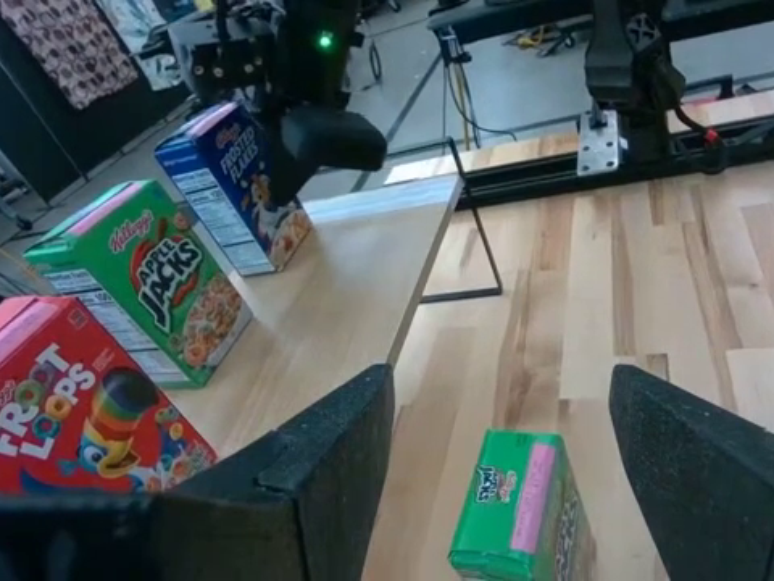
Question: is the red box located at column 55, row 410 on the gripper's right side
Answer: no

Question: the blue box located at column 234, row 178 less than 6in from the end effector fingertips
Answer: no

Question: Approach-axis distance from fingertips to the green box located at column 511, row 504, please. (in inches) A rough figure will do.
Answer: 4in

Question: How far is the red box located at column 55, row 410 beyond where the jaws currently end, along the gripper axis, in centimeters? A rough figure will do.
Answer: 8cm

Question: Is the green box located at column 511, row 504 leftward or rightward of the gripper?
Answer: right

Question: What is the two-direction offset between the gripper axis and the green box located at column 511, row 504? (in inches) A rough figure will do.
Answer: 1in right, then 5in down

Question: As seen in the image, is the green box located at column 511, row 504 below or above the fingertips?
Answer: below

